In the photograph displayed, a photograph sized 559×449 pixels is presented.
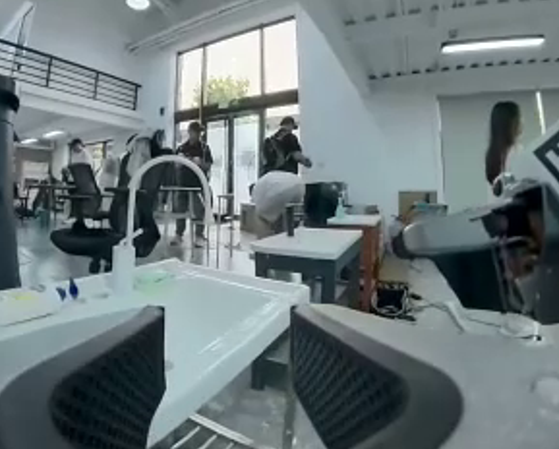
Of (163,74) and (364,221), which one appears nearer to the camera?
(364,221)

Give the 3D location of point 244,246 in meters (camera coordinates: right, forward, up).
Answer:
(-0.465, 3.990, -0.309)

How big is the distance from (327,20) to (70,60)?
5.58m

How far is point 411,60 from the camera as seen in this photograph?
3881 mm

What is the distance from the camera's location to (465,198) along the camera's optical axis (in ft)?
14.62

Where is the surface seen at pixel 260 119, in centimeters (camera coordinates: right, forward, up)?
(-36.4, 569.1, 214.1)

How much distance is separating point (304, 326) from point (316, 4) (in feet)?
9.26

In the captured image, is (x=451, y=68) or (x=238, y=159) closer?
(x=451, y=68)

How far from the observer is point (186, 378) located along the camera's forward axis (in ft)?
1.21

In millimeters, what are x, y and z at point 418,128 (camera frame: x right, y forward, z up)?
(2346, 4543, 1501)

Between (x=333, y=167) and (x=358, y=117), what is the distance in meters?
0.98

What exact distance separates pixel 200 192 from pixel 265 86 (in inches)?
134.76

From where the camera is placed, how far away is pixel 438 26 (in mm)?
2546

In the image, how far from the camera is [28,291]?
0.45 m

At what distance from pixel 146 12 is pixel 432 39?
653.0cm

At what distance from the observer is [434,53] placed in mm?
3549

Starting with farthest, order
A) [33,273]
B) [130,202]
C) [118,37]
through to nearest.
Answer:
[118,37]
[33,273]
[130,202]

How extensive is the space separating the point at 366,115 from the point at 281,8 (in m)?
2.97

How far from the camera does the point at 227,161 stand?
6.05 metres

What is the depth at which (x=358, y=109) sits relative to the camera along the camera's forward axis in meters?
4.81

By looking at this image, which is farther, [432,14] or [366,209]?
[366,209]

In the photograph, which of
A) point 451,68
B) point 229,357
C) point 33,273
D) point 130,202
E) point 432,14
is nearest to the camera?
point 229,357

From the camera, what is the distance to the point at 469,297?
0.843 feet
